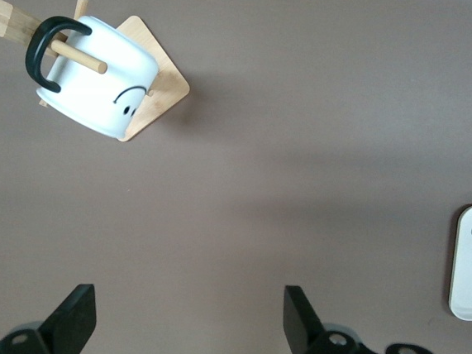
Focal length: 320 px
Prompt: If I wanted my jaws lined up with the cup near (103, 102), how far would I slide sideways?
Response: left 86 millimetres

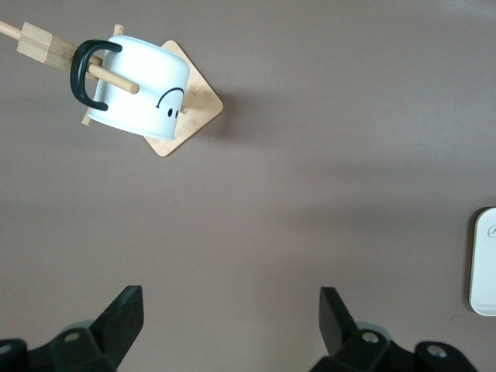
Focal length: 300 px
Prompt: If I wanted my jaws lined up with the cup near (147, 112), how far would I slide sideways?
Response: left 92 millimetres

